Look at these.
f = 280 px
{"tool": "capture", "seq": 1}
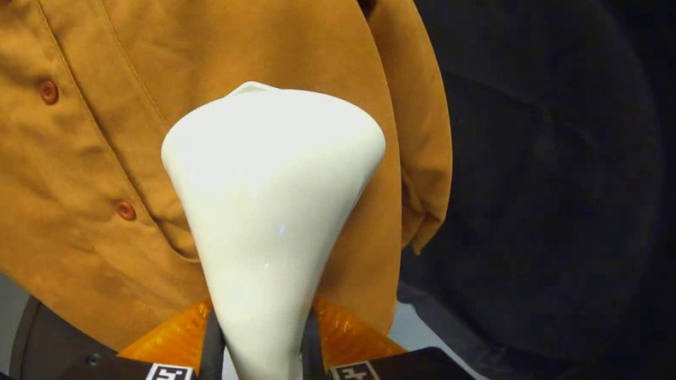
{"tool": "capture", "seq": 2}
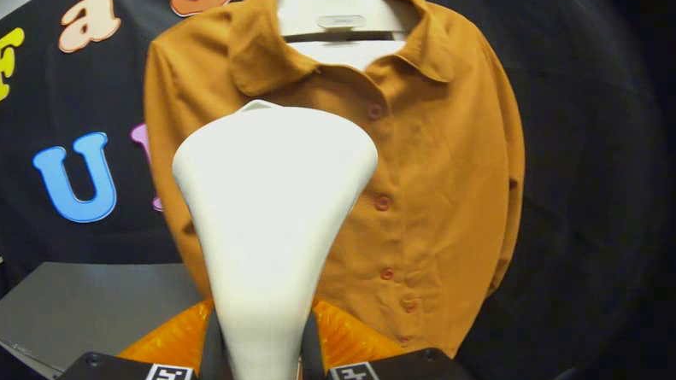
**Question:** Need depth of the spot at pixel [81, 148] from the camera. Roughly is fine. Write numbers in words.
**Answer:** Twenty-three inches

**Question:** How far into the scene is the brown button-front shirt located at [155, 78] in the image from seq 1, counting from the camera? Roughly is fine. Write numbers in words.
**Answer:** Four inches

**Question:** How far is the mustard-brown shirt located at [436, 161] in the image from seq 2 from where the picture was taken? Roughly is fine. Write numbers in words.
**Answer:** Ten inches

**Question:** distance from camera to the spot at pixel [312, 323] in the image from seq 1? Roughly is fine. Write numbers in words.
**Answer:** Four inches

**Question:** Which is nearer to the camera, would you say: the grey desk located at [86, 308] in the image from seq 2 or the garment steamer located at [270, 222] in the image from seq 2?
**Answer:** The garment steamer

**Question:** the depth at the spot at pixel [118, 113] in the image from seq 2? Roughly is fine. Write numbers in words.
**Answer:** Twenty-four inches

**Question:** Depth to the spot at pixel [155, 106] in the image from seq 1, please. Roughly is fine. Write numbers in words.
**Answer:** Five inches

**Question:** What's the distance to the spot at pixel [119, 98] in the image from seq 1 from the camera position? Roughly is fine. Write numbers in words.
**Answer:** Four inches

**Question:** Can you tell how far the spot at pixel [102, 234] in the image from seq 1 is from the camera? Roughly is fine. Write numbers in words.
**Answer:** Six inches

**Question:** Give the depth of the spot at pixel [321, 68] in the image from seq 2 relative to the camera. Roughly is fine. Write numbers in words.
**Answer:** Eight inches

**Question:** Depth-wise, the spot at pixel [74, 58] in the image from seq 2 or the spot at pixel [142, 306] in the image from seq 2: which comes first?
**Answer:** The spot at pixel [142, 306] in the image from seq 2

